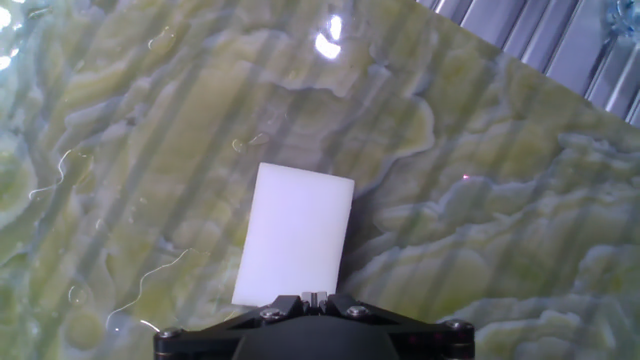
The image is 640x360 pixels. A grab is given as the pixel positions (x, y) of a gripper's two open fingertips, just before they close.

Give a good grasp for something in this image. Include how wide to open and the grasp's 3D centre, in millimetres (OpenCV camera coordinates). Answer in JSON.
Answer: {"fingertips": [[234, 226], [354, 248]], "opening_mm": 87, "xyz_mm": [-20, 44, 322]}

